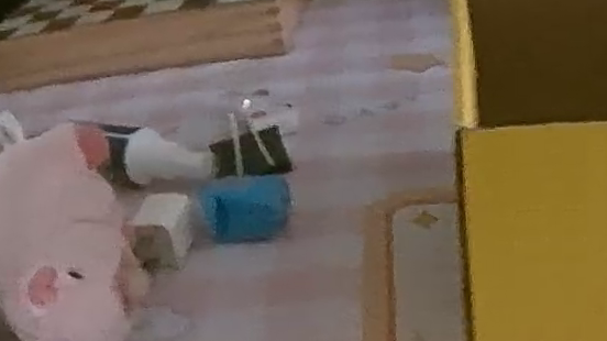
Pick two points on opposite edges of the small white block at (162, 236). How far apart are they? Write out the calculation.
True size ≈ 3.6 cm
Edges: (162, 194), (162, 267)
Apparent size = 267 - 194 = 73 px
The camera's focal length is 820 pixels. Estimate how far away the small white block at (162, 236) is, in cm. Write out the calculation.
Depth = focal length * true size / apparent size = 820 * 3.6 / 73 = 40.4 cm
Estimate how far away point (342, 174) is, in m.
0.45
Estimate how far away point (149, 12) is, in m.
0.59
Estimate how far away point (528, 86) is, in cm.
42.7
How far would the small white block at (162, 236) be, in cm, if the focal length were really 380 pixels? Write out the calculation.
Depth = focal length * true size / apparent size = 380 * 3.6 / 73 = 18.7 cm
